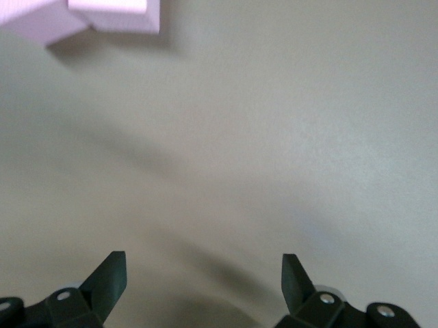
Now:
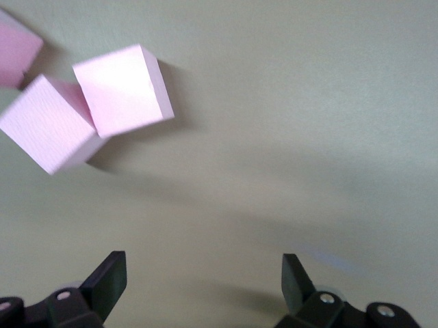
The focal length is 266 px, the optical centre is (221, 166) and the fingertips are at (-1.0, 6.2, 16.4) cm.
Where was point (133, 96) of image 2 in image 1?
out of view
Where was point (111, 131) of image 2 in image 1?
[84, 5]
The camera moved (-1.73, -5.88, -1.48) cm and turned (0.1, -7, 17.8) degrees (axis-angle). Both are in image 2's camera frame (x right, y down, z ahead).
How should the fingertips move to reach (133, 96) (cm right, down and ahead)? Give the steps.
In image 1: out of view, so can't triangulate
Depth ≈ 22.4 cm
Right of the camera = (x − centre x) × depth / focal length = (133 − 221) × 22.4 / 266 = -7.4 cm
Down from the camera = (y − centre y) × depth / focal length = (96 − 166) × 22.4 / 266 = -5.9 cm
From the fingertips = (right, down, depth) − fingertips = (-7.4, -5.9, 22.4) − (-1.0, 6.2, 16.4) = (-6.4, -12.1, 6.0) cm
Would the fingertips close on that exact spot? no
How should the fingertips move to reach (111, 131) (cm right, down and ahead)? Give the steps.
In image 1: (84, 5)
Lens distortion: small
With the camera's turn undone = (84, 5) rotated by (-0.1, 7, -17.8) degrees = (84, 57)
Parallax in y = 57 − 131 = -74 px
Pixels from centre = 57 − 166 = -109 px
Depth = (focal length × move down − pixels from centre × move ahead) / parallax = (266 × (-5.88) − (-109) × (-1.48)) / (-74) = (-1564.08 − 161.32) / (-74) = -1725.4 / (-74) = 23.3 cm
Right of the camera = (x − centre x) × depth / focal length = (111 − 221) × 23.3 / 266 = -9.6 cm
Down from the camera = (y − centre y) × depth / focal length = (131 − 166) × 23.3 / 266 = -3.1 cm
From the fingertips = (right, down, depth) − fingertips = (-9.6, -3.1, 23.3) − (-1.0, 6.2, 16.4) = (-8.6, -9.3, 6.9) cm
Would the fingertips close on that exact spot? no
